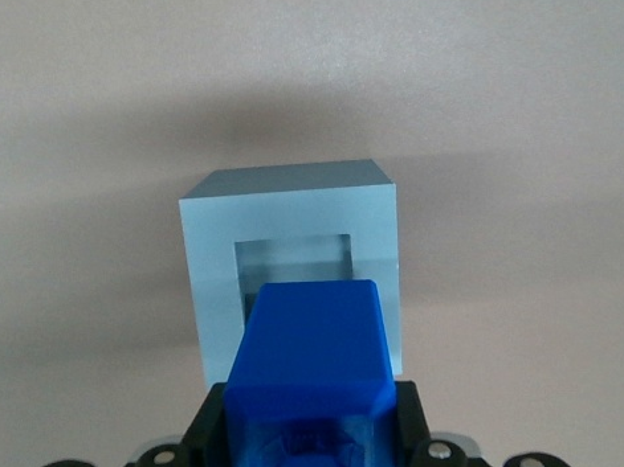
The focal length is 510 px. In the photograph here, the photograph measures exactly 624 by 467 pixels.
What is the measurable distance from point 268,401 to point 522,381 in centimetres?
24.5

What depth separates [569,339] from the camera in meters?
0.31

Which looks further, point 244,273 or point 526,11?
point 526,11

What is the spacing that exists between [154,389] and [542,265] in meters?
0.25

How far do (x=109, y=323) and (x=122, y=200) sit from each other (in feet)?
0.25

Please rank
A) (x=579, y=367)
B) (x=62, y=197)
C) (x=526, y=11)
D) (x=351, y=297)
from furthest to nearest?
(x=579, y=367)
(x=62, y=197)
(x=526, y=11)
(x=351, y=297)

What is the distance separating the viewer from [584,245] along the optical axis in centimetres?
29.7

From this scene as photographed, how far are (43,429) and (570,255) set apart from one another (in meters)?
0.34

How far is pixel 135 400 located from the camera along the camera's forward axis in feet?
1.07

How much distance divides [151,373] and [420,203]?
193 millimetres

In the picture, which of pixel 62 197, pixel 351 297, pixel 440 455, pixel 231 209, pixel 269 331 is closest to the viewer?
pixel 440 455

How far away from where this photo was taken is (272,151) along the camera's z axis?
0.28 metres

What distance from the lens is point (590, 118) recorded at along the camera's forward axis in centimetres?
27.6

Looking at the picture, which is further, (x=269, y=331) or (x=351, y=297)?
(x=351, y=297)

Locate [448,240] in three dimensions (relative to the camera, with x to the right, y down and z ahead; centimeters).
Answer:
(8.0, 0.4, 29.6)

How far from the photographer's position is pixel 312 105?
27.6 cm

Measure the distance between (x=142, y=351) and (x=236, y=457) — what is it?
0.20 m

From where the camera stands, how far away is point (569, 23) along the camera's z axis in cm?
26.2

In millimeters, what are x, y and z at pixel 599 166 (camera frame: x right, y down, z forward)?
(167, -39, 283)

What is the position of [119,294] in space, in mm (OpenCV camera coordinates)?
(-111, 35, 307)

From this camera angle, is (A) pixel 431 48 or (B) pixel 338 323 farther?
(A) pixel 431 48

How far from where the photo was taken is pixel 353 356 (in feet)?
0.48

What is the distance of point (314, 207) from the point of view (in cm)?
21.2
